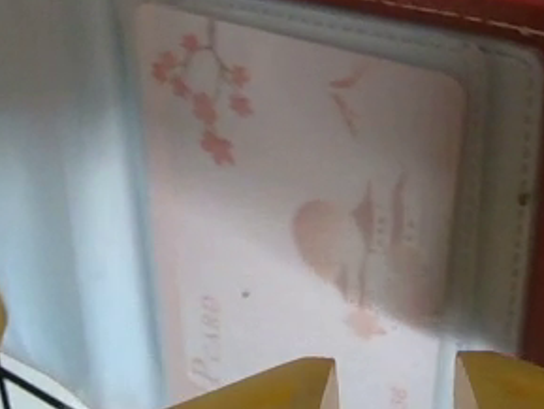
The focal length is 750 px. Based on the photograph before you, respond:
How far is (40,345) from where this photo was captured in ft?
0.593

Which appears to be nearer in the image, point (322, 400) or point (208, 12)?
point (322, 400)

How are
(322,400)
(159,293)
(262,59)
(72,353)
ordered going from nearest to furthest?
(322,400), (262,59), (159,293), (72,353)

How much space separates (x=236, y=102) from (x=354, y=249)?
27 mm

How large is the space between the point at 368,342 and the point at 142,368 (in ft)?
0.198

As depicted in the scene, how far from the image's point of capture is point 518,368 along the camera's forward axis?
3.26 inches

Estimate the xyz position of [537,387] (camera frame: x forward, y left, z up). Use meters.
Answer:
(0.078, -0.028, -0.019)

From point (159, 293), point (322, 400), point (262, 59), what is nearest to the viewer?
point (322, 400)

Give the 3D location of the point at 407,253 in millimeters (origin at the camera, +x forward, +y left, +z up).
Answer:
(100, -18, -7)

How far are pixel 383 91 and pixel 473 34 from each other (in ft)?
0.046

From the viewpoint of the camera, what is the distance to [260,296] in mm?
123

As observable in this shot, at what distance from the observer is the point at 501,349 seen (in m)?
0.098

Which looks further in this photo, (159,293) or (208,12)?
(159,293)

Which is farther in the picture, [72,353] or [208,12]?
[72,353]

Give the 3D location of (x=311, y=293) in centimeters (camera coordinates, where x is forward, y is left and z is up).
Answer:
(11.5, -0.6, -1.3)

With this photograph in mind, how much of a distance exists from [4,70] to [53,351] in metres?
0.066

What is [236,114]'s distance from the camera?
110mm

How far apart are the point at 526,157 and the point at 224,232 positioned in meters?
0.054

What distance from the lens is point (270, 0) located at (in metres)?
0.101

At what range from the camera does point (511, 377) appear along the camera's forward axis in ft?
0.263

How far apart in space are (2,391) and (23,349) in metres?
0.040

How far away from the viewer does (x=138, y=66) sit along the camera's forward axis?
12.0 cm

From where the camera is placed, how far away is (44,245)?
0.527 feet
